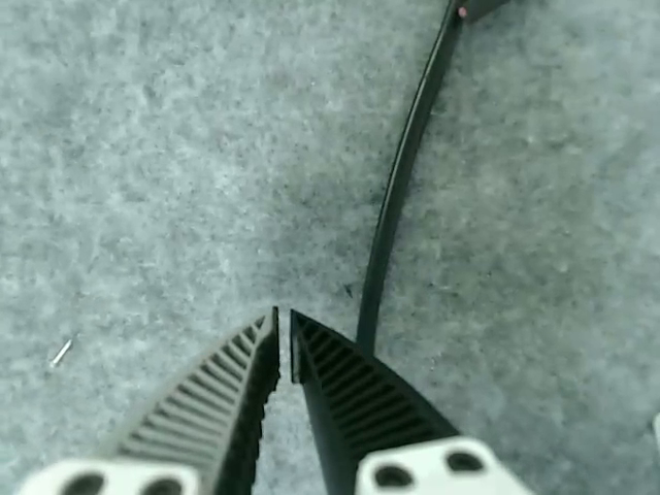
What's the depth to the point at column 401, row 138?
The depth is 129 millimeters.
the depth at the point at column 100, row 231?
Maybe 134 millimeters.
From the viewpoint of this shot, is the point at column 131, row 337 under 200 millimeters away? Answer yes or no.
Yes
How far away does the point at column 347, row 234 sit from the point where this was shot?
Somewhere near 134 millimeters.
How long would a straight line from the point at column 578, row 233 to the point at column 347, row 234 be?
Close to 66 millimeters.
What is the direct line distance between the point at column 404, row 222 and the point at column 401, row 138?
Best guess: 23 millimeters.
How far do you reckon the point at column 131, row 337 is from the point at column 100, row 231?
About 32 millimeters, straight-line.
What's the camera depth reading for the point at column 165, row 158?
I'd say 131 millimeters.
